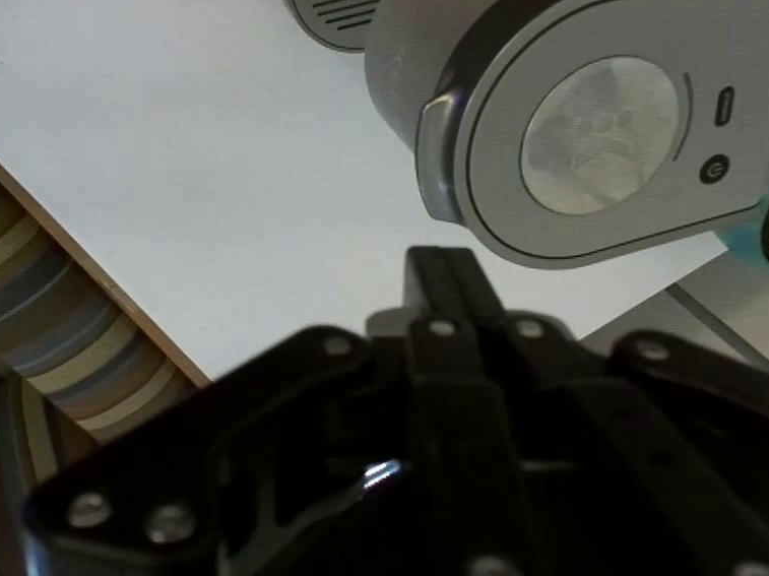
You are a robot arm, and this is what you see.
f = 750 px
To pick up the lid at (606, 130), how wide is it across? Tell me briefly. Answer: 61 millimetres, roughly.
